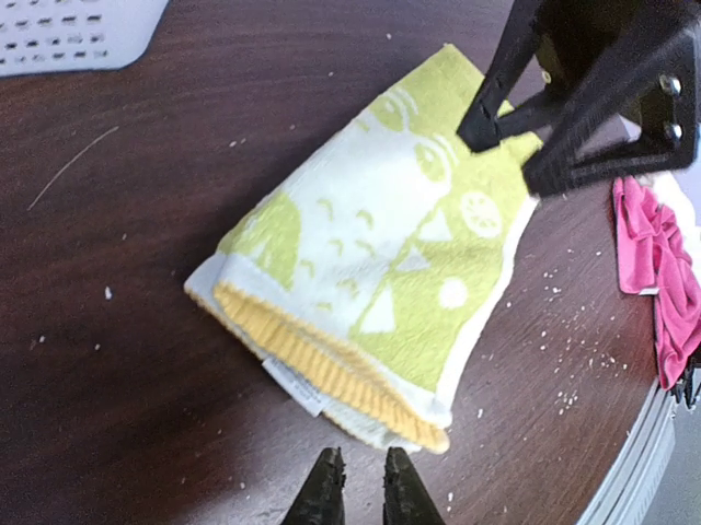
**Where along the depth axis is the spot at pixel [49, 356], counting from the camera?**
It's about 4.1 inches away.

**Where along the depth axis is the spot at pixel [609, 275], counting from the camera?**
It's about 12.2 inches away.

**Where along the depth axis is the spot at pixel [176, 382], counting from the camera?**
It's about 5.0 inches away.

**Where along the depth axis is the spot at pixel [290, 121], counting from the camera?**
It's about 7.1 inches away.

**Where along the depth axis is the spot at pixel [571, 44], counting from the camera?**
It's about 4.7 inches away.

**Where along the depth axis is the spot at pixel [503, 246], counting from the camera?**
It's about 8.3 inches away.

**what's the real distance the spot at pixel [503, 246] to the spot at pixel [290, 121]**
approx 5.6 inches

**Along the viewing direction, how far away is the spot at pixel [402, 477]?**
The spot at pixel [402, 477] sits about 2.9 inches away.

